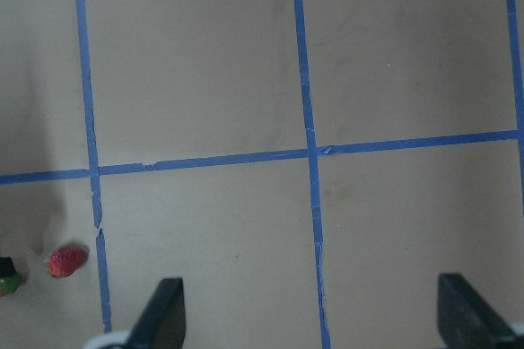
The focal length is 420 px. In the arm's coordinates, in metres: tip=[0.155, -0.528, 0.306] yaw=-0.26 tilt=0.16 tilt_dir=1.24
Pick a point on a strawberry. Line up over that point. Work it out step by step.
Strawberry: pixel (65, 259)
Where the gripper would land: (288, 201)
Error right in the picture ≈ -0.238 m
Error up in the picture ≈ -0.055 m
Picture right, in the arm's axes = (cos(yaw), sin(yaw)) = (cos(-0.26), sin(-0.26)) = (0.966, -0.257)
Picture up, in the arm's axes = (-sin(yaw), cos(yaw)) = (0.257, 0.966)
Move = error right × picture right + error up × picture up = -0.238 × (0.966, -0.257) + (-0.055) × (0.257, 0.966) = (-0.244, 0.008) m
New position = tip + move = (0.155, -0.528) + (-0.244, 0.008) = (-0.089, -0.520) m
Length of the move = √((-0.244)² + 0.008²) = 0.244 m
Lined up already (within 0.02 m)? 0.244 ≥ 0.02, so no
